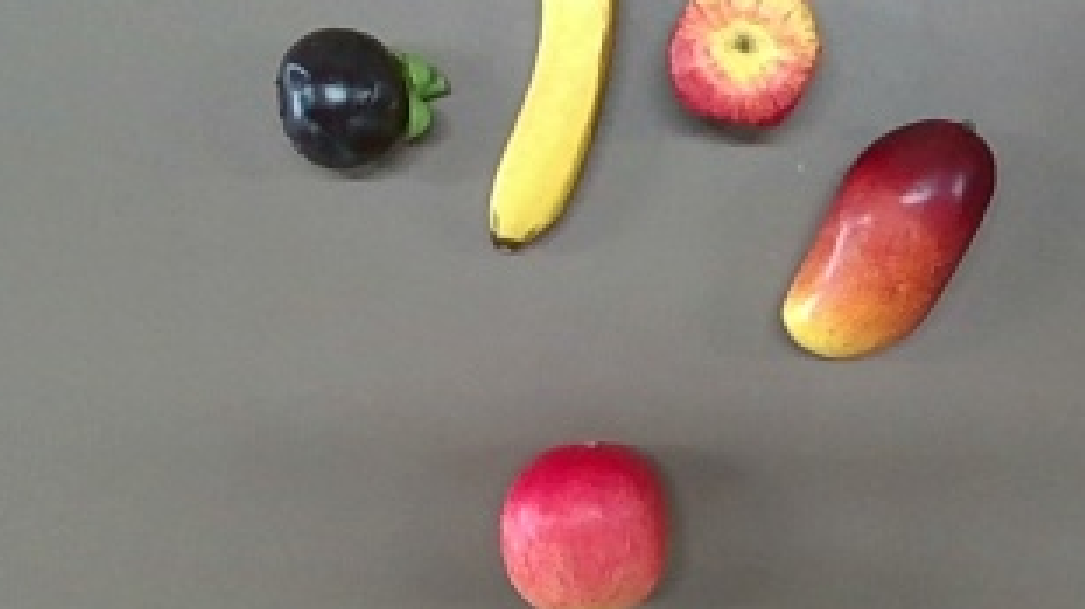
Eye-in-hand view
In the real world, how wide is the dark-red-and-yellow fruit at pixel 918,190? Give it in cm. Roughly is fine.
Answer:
6cm
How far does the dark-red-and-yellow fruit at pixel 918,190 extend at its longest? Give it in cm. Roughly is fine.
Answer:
12cm
